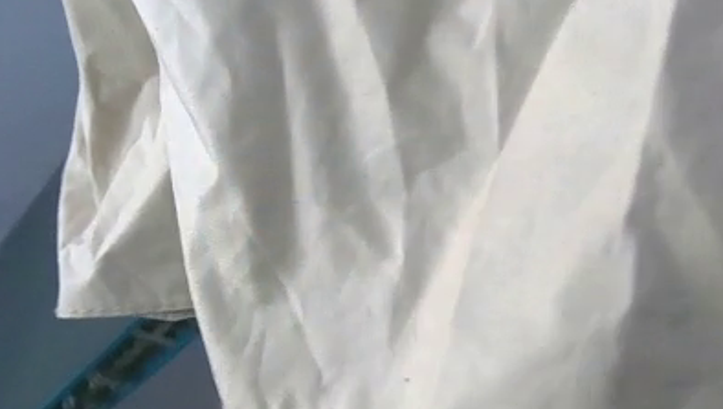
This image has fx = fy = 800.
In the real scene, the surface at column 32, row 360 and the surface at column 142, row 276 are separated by 53.9 centimeters, point to point.
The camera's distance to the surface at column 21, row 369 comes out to 67.4 centimeters.
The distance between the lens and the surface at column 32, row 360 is 65.7 centimeters.
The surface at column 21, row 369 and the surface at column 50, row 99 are 27.3 centimeters apart.
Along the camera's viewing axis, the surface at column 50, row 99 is 81.5 centimeters out.
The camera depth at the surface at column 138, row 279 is 17.4 centimeters.
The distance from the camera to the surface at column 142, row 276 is 17.4 centimeters.
